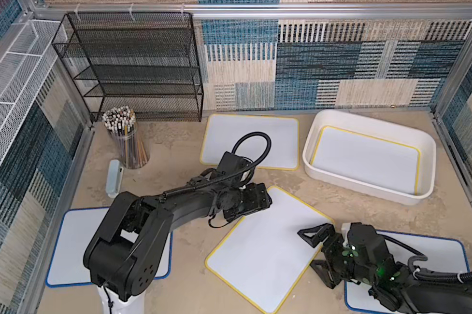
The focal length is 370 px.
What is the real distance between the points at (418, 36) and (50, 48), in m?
0.982
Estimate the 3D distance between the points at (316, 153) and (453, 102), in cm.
49.9
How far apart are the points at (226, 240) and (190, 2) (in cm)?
62.9
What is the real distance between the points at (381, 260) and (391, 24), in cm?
67.5
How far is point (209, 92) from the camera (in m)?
1.209
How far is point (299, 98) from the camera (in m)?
1.236
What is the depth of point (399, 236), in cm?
94.8
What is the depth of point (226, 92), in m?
1.209
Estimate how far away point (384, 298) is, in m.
0.667
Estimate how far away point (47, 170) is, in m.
1.032
